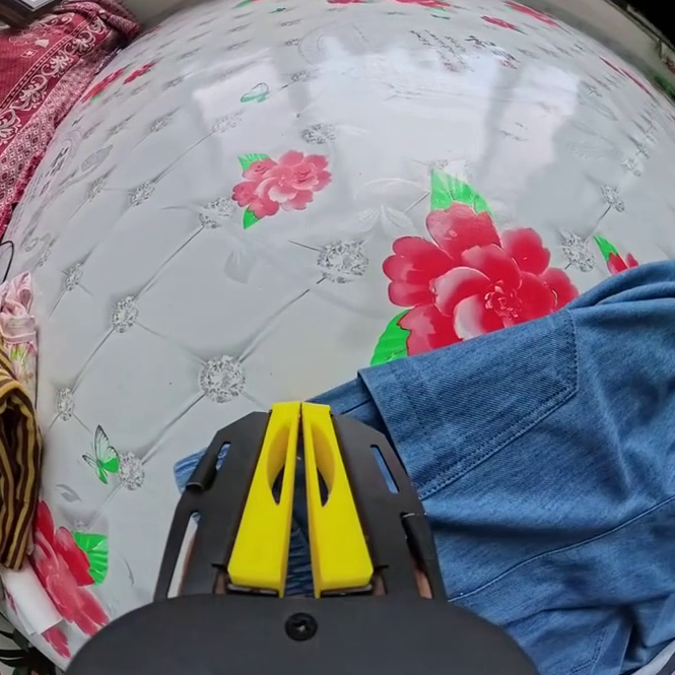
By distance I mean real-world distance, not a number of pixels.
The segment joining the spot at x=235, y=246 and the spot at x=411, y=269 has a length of 11.7 cm.
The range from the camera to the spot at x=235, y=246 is 18.9 cm.
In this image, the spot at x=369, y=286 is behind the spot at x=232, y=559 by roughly 12.2 cm.
